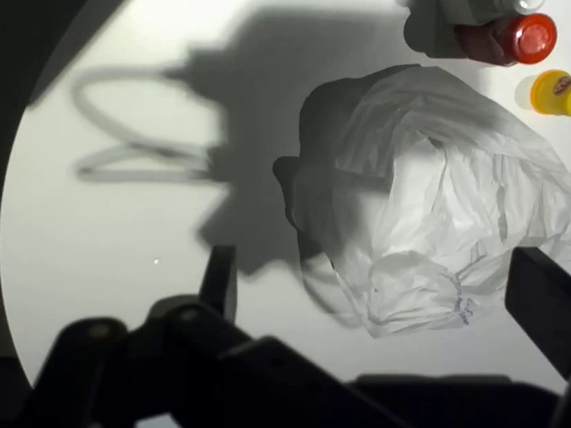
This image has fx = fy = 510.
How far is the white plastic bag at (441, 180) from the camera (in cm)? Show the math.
True size ≈ 26.0 cm
Endpoints: (323, 251), (529, 129)
Size in pixels = √((529 - 323)² + (251 - 129)²) = 239 px
Distance from the camera = focal length · true size / size in pixels = 510 · 26.0 / 239 = 55.5 cm
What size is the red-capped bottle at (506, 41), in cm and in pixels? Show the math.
True size ≈ 9.8 cm
Endpoints: (460, 47), (556, 36)
Size in pixels = √((556 - 460)² + (47 - 36)²) = 97 px
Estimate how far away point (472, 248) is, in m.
0.62
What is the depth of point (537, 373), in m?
0.75
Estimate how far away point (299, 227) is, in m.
0.61
